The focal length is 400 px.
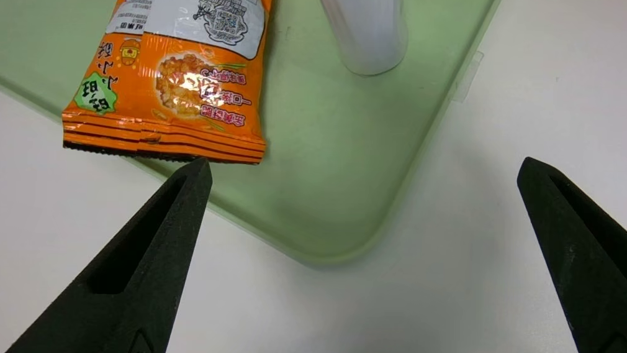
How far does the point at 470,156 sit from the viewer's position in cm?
20.1

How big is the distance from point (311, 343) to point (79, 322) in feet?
0.48

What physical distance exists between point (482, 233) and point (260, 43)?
5.97 inches

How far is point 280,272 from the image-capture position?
211mm

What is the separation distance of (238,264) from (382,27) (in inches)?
5.52

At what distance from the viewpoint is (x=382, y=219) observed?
0.20 m

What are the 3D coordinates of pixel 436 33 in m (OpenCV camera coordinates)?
(0.067, -0.078, 0.221)

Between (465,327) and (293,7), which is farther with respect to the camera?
(293,7)

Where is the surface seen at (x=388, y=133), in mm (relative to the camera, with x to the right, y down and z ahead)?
(40, -22, 213)

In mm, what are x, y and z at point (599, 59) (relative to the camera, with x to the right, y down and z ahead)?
(143, -58, 197)

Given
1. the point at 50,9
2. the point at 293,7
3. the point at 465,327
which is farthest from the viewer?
the point at 50,9

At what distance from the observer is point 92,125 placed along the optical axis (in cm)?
21.8

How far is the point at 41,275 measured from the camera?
0.826 ft

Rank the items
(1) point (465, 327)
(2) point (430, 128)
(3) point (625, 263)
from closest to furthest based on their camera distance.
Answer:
(3) point (625, 263), (1) point (465, 327), (2) point (430, 128)

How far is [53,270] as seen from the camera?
0.821 feet

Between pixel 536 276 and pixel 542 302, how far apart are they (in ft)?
0.04

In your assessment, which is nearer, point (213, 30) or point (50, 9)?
point (213, 30)

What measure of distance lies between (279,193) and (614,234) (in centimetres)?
16.1

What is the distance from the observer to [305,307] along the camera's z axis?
20.3 cm

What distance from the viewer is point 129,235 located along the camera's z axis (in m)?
0.09

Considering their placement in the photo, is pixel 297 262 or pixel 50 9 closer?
pixel 297 262

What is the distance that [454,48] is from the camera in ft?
0.71

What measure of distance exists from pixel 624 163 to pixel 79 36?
0.34 m
